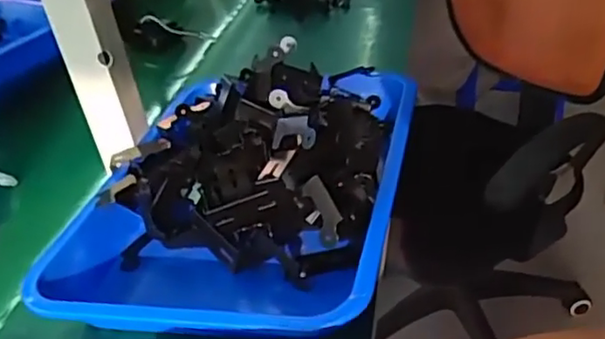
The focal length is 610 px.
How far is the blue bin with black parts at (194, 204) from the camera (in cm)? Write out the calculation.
Opposite edges: (27, 273), (380, 273)
Real span ≈ 31.1 cm
Span in pixels = 380 - 27 = 353 px
Distance from the camera = focal length × real span / span in pixels = 610 × 31.1 / 353 = 53.7 cm
